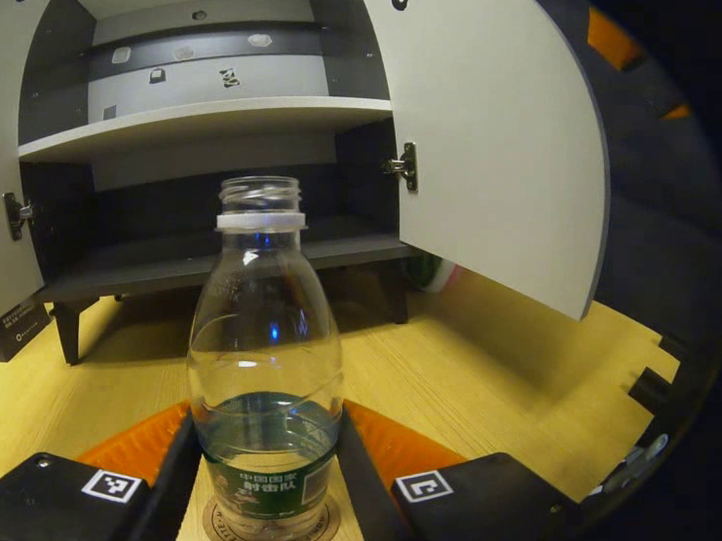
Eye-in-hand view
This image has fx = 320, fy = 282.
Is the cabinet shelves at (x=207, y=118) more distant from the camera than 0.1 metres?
yes

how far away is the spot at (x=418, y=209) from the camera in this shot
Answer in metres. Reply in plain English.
It's roughly 0.339 metres from the lens.

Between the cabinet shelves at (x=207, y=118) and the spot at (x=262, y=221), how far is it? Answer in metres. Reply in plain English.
It comes to 0.259 metres.

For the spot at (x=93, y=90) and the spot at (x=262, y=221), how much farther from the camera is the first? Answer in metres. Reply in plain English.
Looks like 0.232 metres.

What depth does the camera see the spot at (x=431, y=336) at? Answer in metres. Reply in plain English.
0.408 metres.

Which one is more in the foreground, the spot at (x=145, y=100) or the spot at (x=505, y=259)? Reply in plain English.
The spot at (x=505, y=259) is closer.

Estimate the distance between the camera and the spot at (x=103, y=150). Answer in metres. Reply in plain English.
Maybe 0.284 metres.

